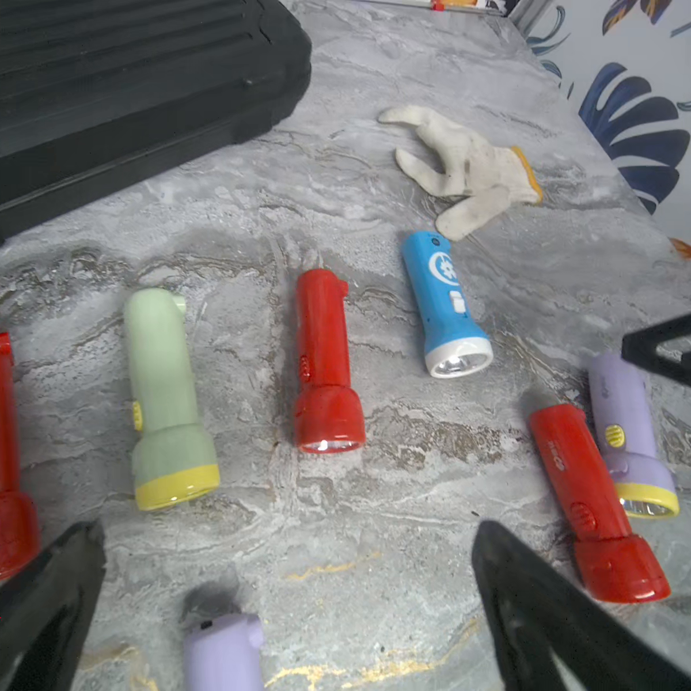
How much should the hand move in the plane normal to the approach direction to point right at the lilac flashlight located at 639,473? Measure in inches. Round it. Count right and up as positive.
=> (10, -5)
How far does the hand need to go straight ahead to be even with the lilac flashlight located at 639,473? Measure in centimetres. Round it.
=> 14
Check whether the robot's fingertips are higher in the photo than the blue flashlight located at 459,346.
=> no
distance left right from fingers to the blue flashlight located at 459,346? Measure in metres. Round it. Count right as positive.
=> 0.12
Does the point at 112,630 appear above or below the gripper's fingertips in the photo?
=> below
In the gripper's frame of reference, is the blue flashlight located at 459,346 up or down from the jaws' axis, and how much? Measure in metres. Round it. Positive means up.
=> -0.05
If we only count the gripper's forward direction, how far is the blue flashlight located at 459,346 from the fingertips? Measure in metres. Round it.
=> 0.18
